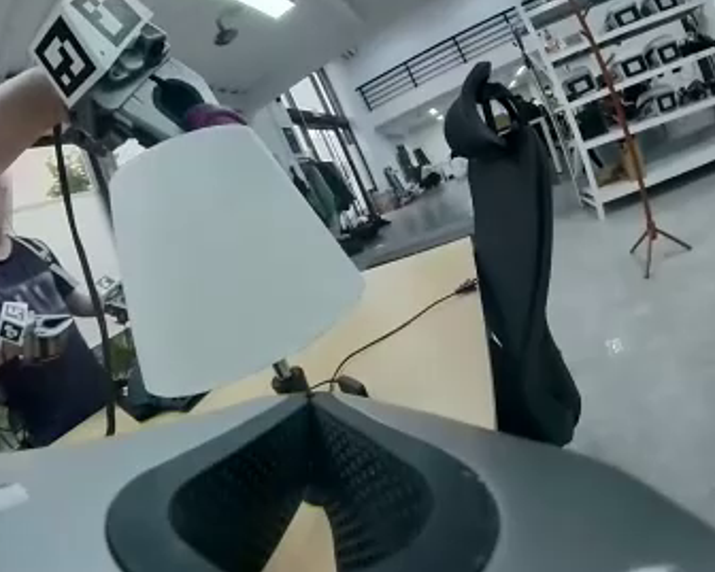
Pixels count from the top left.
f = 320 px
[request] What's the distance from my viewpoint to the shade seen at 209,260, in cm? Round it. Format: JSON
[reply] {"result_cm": 18}
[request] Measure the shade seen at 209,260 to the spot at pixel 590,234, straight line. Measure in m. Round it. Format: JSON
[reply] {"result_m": 2.93}
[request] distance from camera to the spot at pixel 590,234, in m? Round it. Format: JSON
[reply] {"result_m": 2.32}
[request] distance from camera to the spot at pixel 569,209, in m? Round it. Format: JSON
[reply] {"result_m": 2.99}
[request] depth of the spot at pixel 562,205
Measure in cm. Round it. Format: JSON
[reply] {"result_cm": 317}
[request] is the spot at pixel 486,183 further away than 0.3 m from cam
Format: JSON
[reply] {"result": true}
